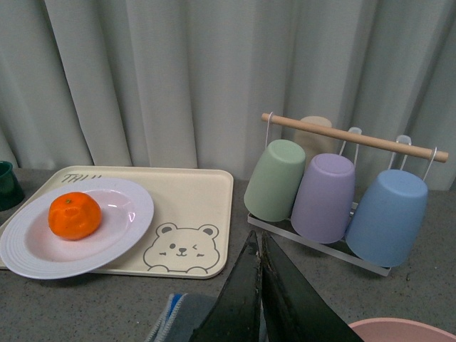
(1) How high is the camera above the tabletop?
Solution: It's 34.1 centimeters up.
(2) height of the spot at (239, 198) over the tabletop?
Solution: Its height is 0.0 centimeters.
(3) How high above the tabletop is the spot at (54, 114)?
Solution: Its height is 14.1 centimeters.
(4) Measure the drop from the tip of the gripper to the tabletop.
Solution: The drop is 26.8 centimeters.
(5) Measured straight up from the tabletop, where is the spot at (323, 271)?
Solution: Its height is 0.0 centimeters.
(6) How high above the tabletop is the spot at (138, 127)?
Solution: It's 11.1 centimeters up.
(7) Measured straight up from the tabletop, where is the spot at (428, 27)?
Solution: Its height is 30.0 centimeters.
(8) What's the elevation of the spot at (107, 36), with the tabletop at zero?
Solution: It's 28.3 centimeters up.
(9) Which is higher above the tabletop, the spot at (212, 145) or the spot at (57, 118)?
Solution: It's the spot at (57, 118).
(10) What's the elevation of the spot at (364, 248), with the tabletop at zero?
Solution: It's 7.1 centimeters up.
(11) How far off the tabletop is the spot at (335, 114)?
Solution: It's 15.7 centimeters up.
